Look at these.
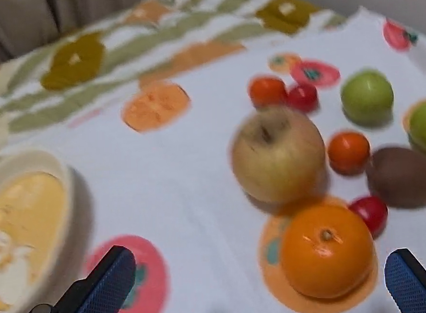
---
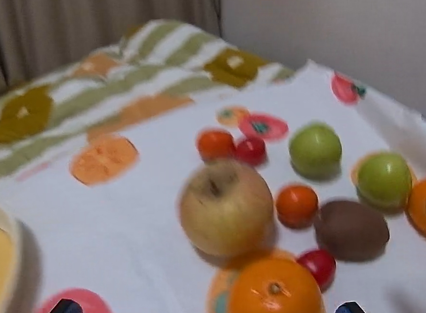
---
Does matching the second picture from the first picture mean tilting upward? yes
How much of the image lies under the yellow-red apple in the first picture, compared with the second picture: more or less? more
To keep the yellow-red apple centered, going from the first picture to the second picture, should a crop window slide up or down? down
